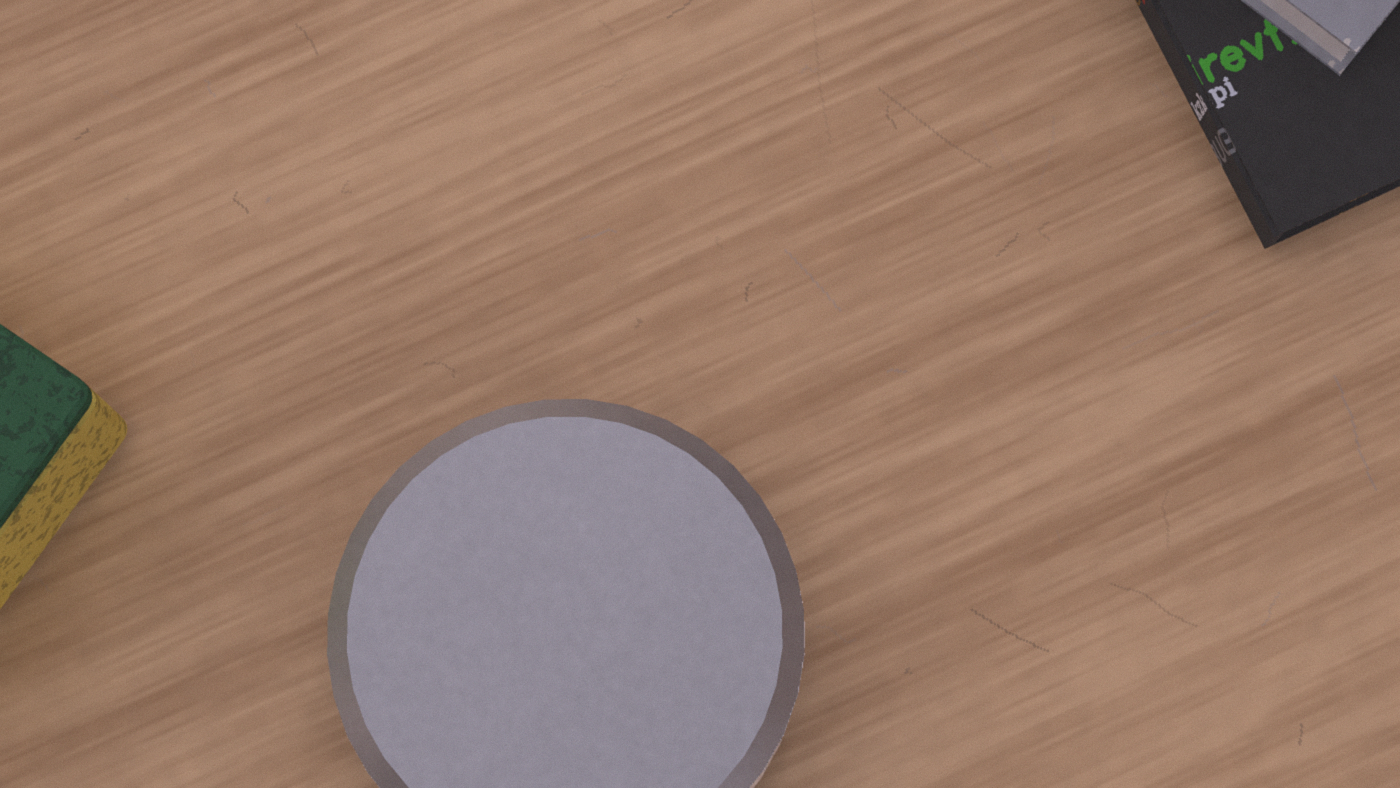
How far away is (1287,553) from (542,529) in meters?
0.144

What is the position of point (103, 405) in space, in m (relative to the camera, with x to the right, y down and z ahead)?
(-0.109, 0.002, 0.528)

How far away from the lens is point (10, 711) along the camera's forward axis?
541 mm

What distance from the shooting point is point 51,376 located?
0.513 meters

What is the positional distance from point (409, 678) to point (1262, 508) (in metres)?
0.166

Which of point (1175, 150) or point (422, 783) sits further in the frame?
point (1175, 150)

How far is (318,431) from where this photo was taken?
55.1cm

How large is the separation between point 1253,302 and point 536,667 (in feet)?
0.519

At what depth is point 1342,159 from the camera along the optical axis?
21.66 inches

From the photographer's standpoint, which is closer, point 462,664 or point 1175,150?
point 462,664

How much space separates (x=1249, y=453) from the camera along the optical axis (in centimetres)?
55.0

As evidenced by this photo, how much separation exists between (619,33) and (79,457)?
0.133 metres

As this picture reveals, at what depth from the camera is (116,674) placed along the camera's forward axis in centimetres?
54.2

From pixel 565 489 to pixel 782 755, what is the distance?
6.9 cm

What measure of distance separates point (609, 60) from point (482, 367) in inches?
2.59

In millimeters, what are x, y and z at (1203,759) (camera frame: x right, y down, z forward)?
(94, 68, 539)

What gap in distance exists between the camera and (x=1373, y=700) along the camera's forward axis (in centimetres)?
54.1

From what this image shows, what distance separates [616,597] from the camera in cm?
51.0

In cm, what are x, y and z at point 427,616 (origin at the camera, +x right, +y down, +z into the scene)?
(-4.8, 3.9, 50.9)

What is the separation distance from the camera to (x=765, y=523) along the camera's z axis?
51.4 centimetres
